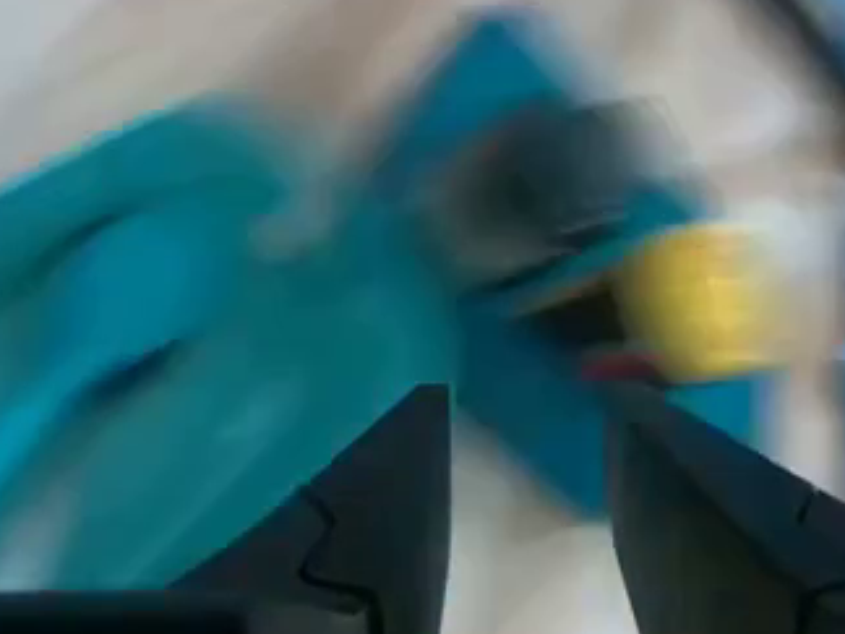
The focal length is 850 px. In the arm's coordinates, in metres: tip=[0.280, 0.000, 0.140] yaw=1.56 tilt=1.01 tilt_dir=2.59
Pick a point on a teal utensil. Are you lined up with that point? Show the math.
Teal utensil: pixel (129, 293)
Where the gripper would land, going straight down: (120, 559)
Gap right in the image ≈ -0.016 m
Gap up in the image ≈ 0.066 m
Image right, in the arm's axes = (cos(yaw), sin(yaw)) = (cos(1.56), sin(1.56)) = (0.011, 1.000)
Image up, in the arm's axes = (-sin(yaw), cos(yaw)) = (-1.000, 0.011)
Move = gap right × image right + gap up × image up = -0.016 × (0.011, 1.000) + 0.066 × (-1.000, 0.011) = (-0.066, -0.015) m
Goal = tip + move = (0.280, 0.000) + (-0.066, -0.015) = (0.214, -0.015) m
Length of the move = √((-0.066)² + (-0.015)²) = 0.068 m
Lined up (within 0.02 m)? 0.068 ≥ 0.02, so no
